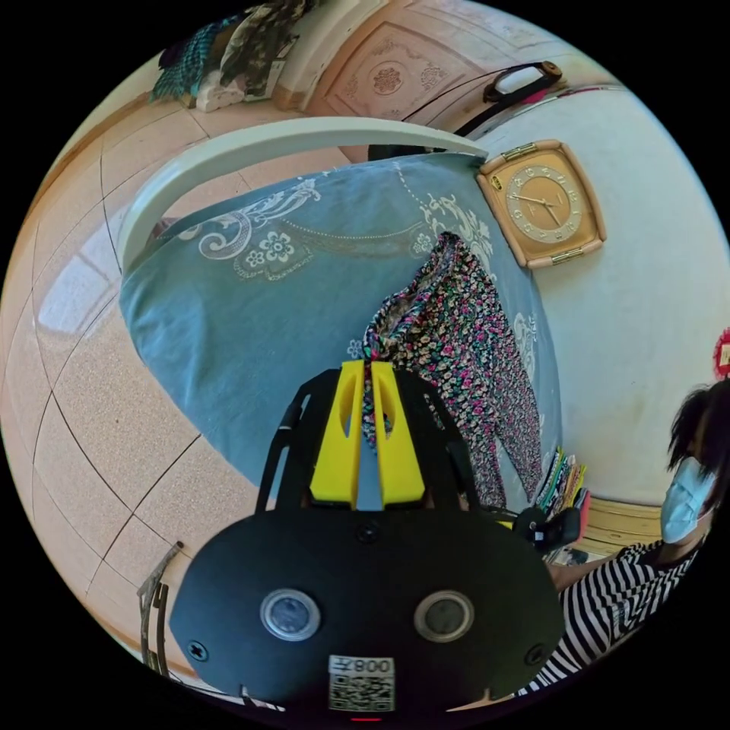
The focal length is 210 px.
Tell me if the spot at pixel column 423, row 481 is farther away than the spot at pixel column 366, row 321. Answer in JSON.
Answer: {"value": false}
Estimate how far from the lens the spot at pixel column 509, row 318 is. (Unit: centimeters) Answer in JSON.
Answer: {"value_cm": 53.1}
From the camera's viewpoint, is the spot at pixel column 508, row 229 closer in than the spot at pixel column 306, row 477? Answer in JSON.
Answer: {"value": false}
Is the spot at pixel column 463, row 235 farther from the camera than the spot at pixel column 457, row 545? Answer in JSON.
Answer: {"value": true}
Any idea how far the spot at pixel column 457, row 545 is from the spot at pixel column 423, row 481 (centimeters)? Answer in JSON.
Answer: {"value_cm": 2.5}
